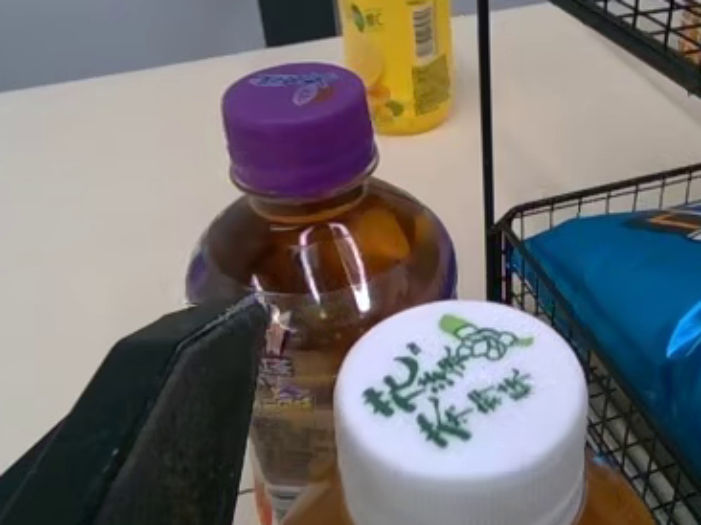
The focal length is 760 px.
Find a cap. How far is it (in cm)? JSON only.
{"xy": [460, 395], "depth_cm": 8.4}
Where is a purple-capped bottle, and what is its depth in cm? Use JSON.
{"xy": [320, 238], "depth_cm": 15.5}
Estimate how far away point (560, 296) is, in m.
0.24
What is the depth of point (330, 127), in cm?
14.3
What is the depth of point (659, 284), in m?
0.22
